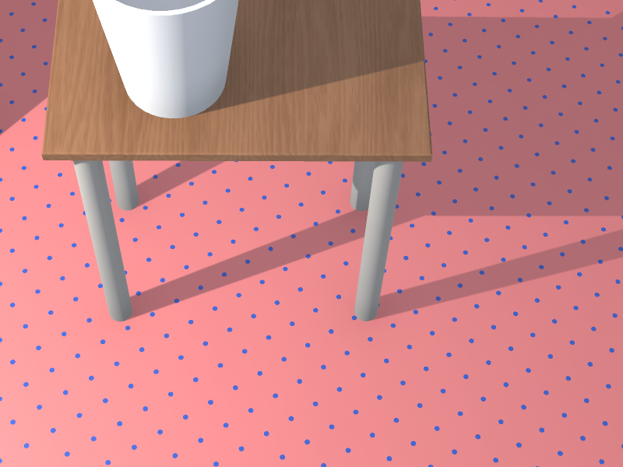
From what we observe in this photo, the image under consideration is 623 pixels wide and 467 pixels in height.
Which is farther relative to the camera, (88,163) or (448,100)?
(448,100)

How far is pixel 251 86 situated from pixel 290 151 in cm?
4.9

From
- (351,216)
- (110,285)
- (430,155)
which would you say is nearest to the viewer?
(430,155)

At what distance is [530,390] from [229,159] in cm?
29.6

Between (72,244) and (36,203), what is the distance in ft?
0.147

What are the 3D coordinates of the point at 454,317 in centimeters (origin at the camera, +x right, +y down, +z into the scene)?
(10.1, 6.0, 88.8)

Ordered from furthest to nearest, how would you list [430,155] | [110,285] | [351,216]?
[351,216]
[110,285]
[430,155]

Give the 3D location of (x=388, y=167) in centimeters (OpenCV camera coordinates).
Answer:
(4.4, -3.7, 71.4)

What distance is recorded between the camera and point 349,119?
2.321ft

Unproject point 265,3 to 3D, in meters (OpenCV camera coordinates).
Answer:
(-0.027, -0.137, 0.748)

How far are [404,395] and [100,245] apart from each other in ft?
0.763

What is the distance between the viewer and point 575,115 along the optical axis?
3.216 feet

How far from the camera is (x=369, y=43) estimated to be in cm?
73.5

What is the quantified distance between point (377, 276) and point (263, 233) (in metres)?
0.123

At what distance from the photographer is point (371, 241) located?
78.9 cm

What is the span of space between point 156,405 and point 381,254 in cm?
18.7

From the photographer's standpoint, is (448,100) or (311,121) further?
(448,100)

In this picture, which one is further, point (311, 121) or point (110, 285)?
point (110, 285)

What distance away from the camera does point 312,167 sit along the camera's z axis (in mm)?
948

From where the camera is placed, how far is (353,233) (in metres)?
0.920

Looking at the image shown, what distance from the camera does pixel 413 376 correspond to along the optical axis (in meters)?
0.865

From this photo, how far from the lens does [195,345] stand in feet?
2.857

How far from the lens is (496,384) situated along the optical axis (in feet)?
2.833
